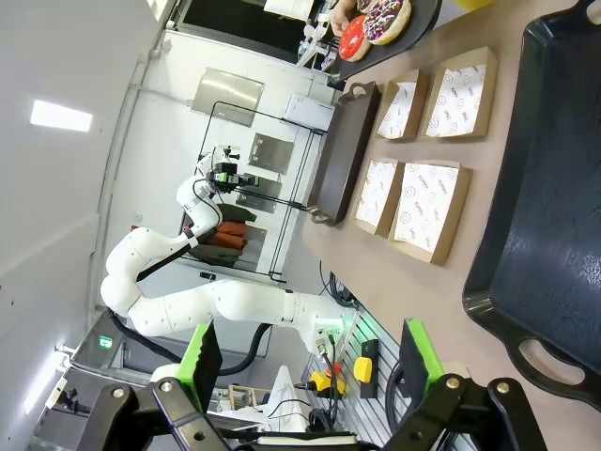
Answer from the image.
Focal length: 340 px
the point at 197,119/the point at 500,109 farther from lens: The point at 197,119
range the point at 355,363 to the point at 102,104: 3.35 metres
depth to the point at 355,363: 0.87 metres
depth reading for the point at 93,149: 2.94 metres
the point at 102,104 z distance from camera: 2.85 metres
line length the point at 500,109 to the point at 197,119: 4.02 metres
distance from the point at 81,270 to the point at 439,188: 3.80 metres
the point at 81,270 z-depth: 3.19 metres
